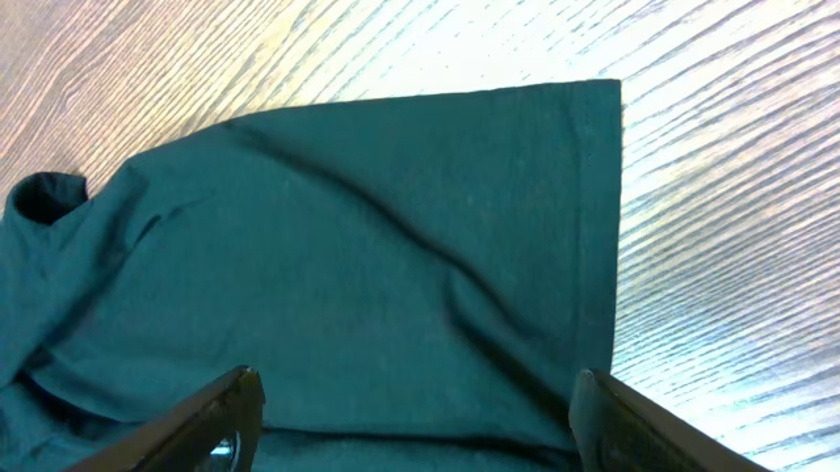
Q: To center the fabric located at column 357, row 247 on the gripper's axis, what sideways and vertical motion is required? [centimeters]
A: left 3.4, down 3.6
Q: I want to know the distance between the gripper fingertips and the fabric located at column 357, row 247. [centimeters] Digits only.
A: 15.3
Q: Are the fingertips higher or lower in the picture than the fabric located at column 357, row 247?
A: lower
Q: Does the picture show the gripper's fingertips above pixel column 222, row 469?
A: yes
